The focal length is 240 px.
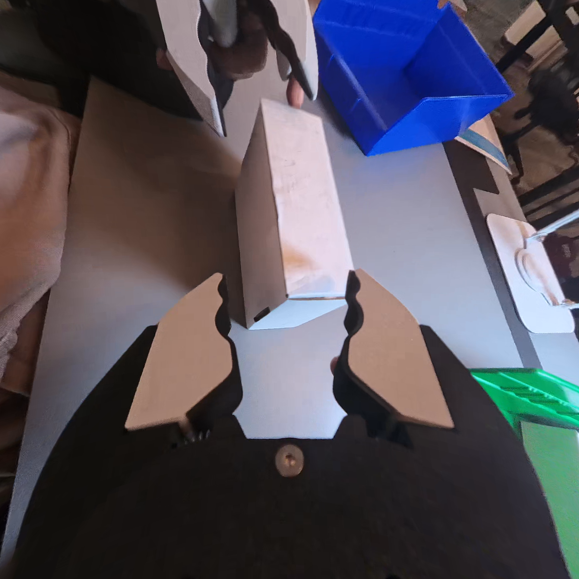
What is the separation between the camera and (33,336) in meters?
0.181

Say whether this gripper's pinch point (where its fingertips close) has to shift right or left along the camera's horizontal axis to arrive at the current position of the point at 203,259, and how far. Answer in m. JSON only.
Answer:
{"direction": "left", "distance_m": 0.083}

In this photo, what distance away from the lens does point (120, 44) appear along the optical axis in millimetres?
251

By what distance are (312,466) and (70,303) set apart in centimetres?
22.2

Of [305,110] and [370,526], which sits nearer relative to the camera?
[370,526]

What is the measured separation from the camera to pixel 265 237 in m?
0.172

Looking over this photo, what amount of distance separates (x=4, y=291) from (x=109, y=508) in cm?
18.7

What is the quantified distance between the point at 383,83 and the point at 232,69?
0.394 meters

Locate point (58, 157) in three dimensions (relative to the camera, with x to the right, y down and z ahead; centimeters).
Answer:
(-19.9, -11.4, 21.0)

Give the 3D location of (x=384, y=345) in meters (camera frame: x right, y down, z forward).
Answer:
(0.032, 0.019, 0.081)

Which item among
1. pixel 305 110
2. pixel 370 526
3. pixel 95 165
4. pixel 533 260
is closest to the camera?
pixel 370 526

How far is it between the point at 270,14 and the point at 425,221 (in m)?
0.329

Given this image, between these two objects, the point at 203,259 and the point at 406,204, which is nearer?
the point at 203,259

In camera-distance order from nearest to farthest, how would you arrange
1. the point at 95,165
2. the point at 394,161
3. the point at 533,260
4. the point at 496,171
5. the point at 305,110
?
the point at 95,165, the point at 305,110, the point at 394,161, the point at 533,260, the point at 496,171

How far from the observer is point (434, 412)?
2.44 inches

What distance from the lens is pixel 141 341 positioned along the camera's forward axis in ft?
0.272

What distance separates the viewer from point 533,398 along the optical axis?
0.842ft

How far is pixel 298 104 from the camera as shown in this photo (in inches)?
7.81

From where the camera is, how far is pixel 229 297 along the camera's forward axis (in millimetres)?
104

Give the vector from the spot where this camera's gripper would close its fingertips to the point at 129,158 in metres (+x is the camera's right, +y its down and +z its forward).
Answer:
(-0.157, -0.120, 0.094)

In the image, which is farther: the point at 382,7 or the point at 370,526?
the point at 382,7

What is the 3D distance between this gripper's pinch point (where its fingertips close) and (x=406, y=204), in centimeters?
32.3

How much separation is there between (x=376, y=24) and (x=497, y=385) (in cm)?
55.6

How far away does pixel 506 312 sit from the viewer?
0.389 metres

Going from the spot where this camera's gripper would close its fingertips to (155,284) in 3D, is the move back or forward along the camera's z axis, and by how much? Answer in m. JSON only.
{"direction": "forward", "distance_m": 0.069}

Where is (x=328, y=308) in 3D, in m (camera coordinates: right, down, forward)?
(0.028, 0.014, 0.175)

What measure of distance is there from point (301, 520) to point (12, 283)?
219 millimetres
